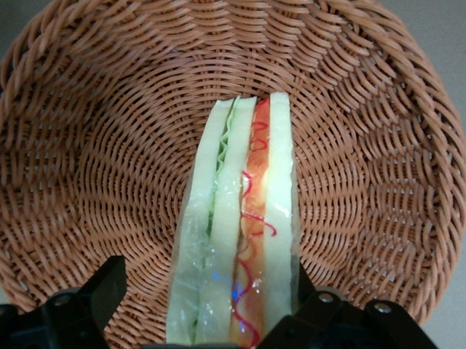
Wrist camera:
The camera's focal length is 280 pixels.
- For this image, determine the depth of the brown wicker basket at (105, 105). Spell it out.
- Nineteen centimetres
